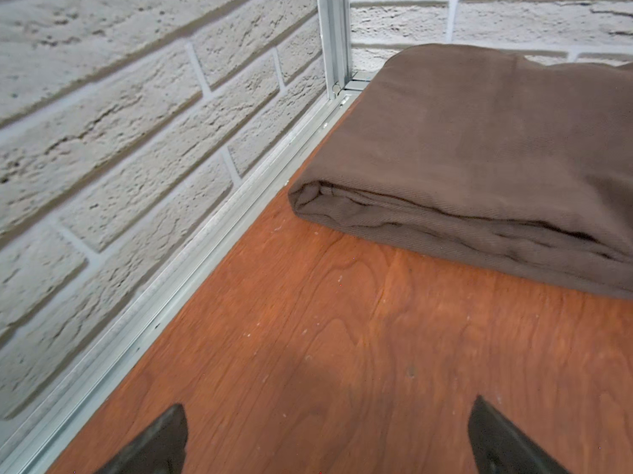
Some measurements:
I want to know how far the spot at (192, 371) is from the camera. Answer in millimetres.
Maybe 176 millimetres.

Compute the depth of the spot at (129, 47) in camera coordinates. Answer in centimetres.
Around 21.5 centimetres.

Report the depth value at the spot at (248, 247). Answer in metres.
0.235 metres.

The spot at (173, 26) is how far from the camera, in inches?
Somewhere near 9.4 inches.

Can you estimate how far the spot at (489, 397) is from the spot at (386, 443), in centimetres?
Approximately 5.7 centimetres.

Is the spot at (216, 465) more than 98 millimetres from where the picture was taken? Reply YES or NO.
YES.

